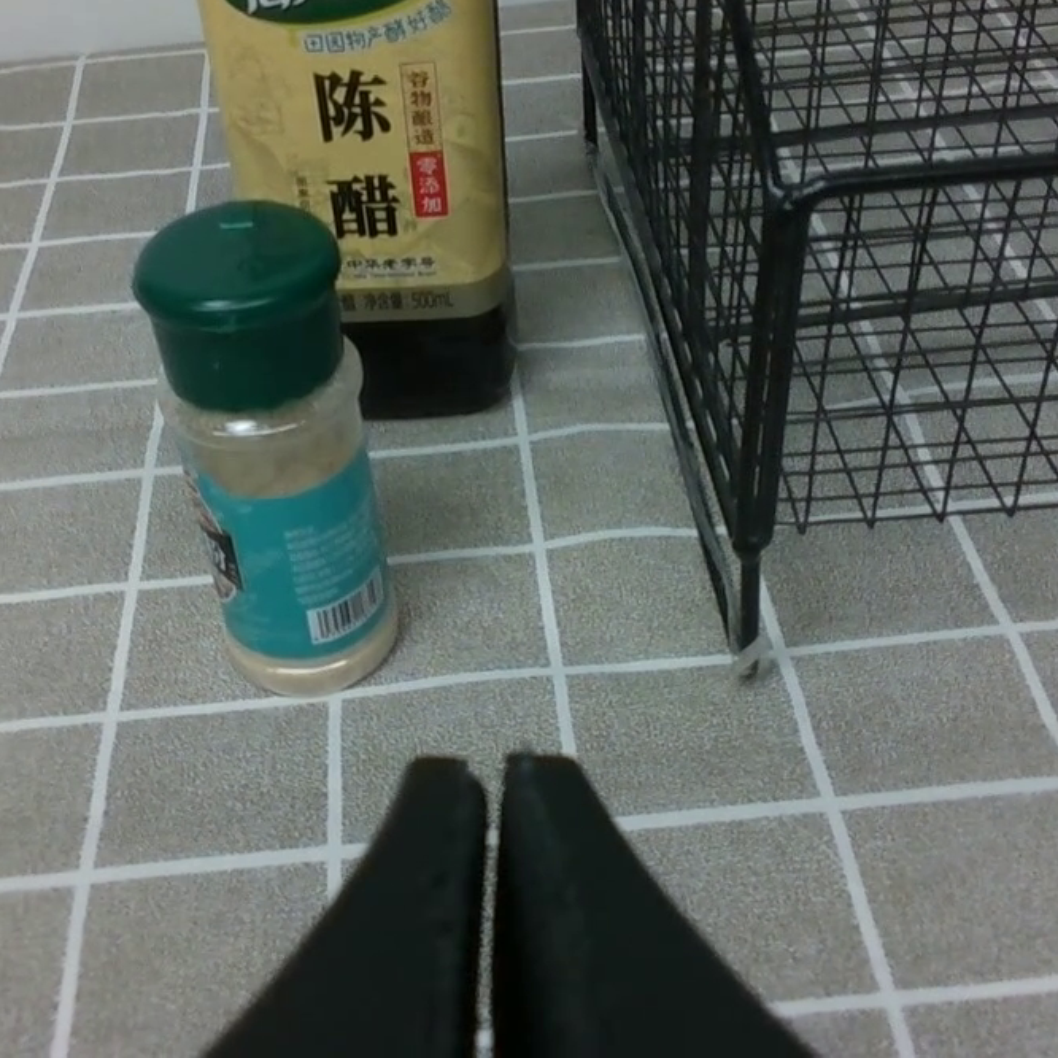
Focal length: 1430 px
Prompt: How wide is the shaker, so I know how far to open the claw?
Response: 3.4 centimetres

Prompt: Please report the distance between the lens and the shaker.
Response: 25.4 centimetres

